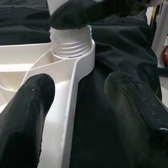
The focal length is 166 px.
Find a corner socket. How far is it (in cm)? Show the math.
Pixel: (72, 48)
Opposite edges: (51, 43), (91, 41)
Size in pixels = sqrt((91 - 51)^2 + (43 - 41)^2) = 40 px
Physical size: about 4.4 cm
Distance = focal length * physical size / size in pixels = 166 * 4.4 / 40 = 18.3 cm
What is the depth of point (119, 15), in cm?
14.4
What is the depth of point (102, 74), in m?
0.20
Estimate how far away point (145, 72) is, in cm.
20.6
